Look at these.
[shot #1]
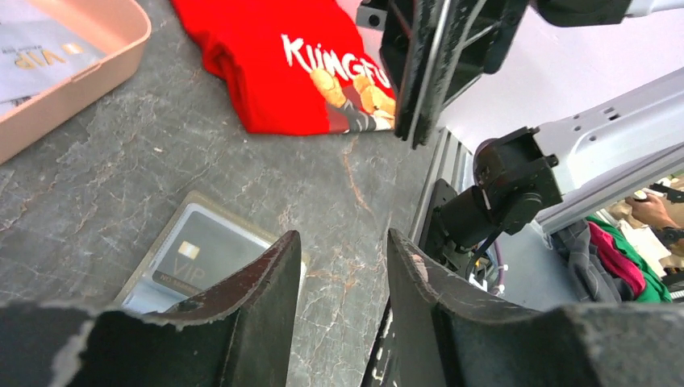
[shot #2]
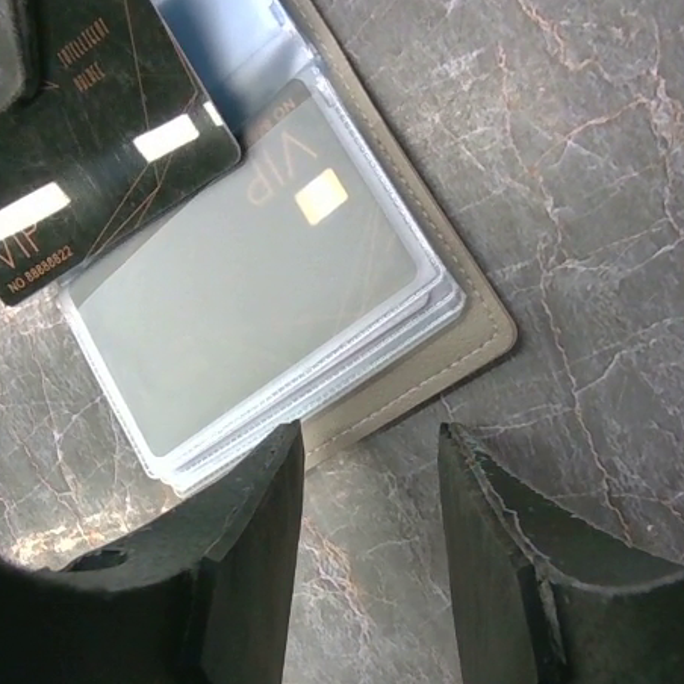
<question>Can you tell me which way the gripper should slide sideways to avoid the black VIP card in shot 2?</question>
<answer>right</answer>
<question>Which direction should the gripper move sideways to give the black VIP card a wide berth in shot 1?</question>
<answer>right</answer>
